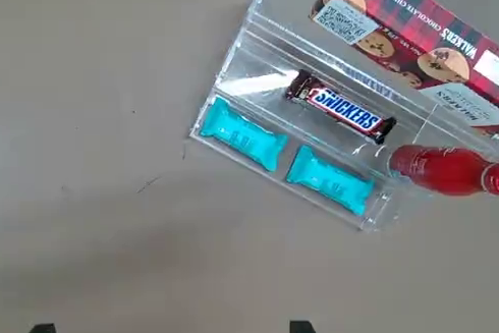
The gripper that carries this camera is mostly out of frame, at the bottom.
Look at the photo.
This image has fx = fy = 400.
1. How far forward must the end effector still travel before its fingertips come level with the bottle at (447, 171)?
9.9 inches
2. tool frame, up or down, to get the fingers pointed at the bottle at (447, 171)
up
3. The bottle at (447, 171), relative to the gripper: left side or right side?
right
